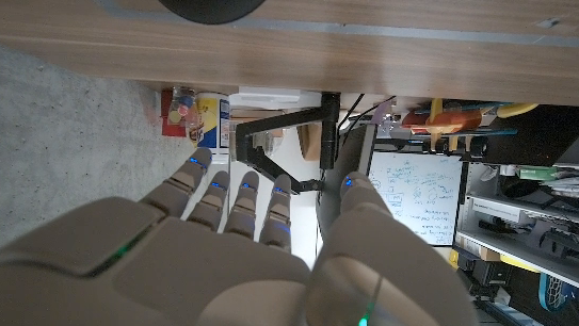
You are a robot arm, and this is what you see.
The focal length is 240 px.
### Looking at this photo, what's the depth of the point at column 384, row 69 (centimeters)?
37.4 centimeters

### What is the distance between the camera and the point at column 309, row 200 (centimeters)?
227.7 centimeters

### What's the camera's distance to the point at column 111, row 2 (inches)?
8.9 inches

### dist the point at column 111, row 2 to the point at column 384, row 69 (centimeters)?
34.6 centimeters

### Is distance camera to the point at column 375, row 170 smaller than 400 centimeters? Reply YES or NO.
YES

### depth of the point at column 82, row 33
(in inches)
11.4 inches

